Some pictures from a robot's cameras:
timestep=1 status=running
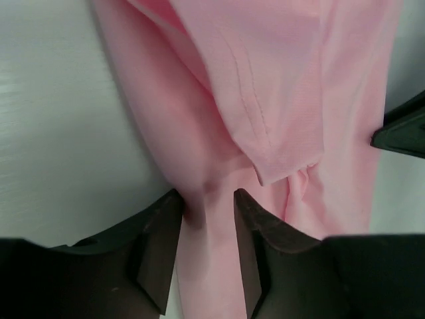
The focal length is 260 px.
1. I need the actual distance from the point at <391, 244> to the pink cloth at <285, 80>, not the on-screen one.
4.6 inches
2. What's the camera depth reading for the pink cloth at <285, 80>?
5.4 inches
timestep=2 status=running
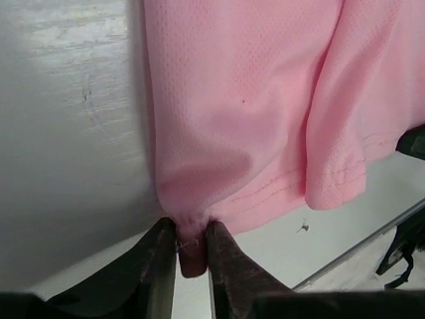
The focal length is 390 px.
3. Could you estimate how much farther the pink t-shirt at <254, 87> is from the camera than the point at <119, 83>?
1.2 inches
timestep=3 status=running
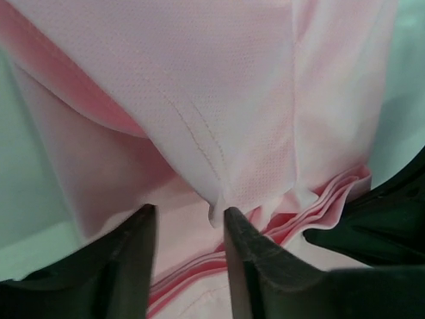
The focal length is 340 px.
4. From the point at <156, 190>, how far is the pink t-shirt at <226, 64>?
2.7 inches
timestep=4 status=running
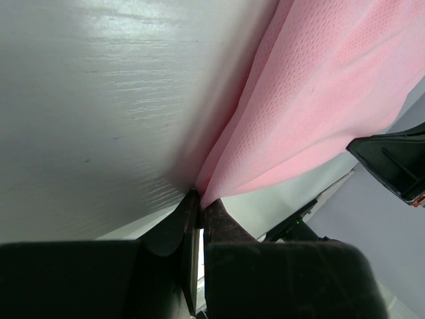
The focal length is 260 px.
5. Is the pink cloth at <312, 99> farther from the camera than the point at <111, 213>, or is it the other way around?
The pink cloth at <312, 99>
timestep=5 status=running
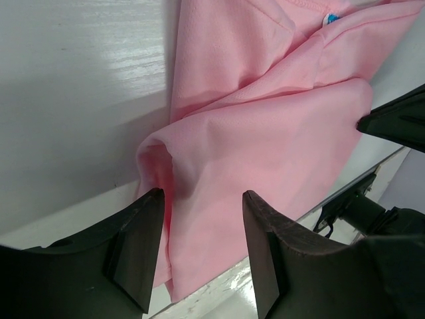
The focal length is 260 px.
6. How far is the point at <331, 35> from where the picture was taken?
6.8 inches
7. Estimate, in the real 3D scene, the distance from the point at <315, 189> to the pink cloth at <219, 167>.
7.8 inches
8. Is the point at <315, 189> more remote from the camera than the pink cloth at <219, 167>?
Yep
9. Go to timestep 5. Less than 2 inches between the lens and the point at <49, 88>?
Nope
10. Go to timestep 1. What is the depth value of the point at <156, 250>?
4.2 inches
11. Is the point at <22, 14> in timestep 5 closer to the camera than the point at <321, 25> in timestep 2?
Yep
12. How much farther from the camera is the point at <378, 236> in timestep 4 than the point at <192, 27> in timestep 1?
25.0 inches
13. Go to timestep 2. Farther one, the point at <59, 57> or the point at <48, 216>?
The point at <48, 216>
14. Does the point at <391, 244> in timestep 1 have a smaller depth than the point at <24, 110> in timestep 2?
Yep
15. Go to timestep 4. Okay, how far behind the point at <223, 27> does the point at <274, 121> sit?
1.1 inches
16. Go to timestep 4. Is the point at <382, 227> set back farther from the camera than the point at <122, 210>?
Yep
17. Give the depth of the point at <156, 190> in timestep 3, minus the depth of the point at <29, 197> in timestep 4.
3.5 inches
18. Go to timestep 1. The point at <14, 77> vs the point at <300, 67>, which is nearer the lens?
The point at <14, 77>
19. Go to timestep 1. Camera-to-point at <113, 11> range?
4.1 inches
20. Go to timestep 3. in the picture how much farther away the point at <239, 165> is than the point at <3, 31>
2.3 inches
